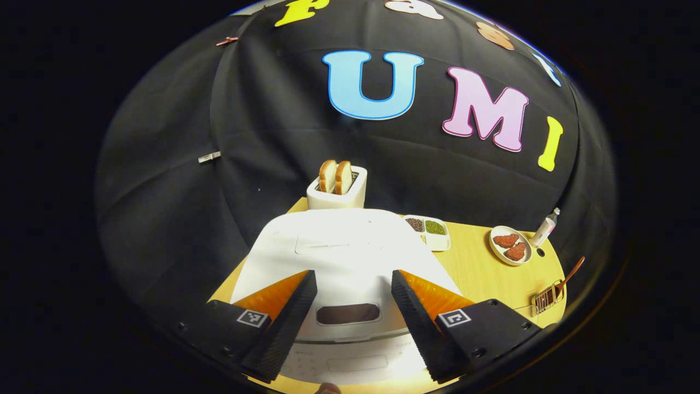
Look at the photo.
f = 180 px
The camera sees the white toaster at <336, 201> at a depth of 17 inches.
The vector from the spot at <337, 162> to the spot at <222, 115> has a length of 22 inches.
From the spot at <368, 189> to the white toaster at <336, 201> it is 10 inches.
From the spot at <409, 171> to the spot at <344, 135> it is 10 inches.
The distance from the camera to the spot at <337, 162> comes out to 24 inches.
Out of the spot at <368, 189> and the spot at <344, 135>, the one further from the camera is the spot at <368, 189>.
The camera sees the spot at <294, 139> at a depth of 23 inches.
